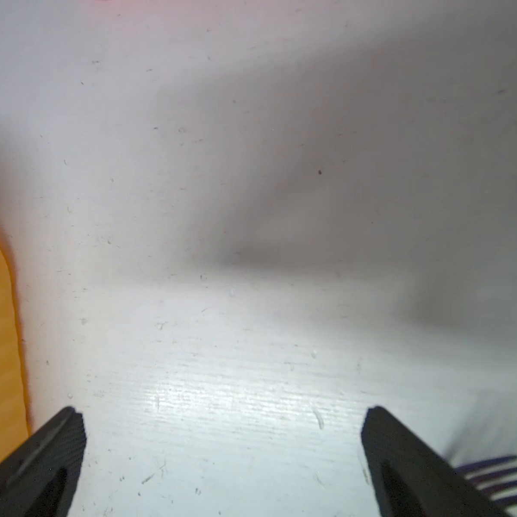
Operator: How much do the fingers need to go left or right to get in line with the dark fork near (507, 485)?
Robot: 12.0 cm to the right.
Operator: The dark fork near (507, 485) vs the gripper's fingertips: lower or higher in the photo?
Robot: Lower.
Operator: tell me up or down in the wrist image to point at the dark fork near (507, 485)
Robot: Down.
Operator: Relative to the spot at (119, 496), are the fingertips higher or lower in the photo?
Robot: Higher.
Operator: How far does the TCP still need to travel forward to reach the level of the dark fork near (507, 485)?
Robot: Around 0.7 cm.
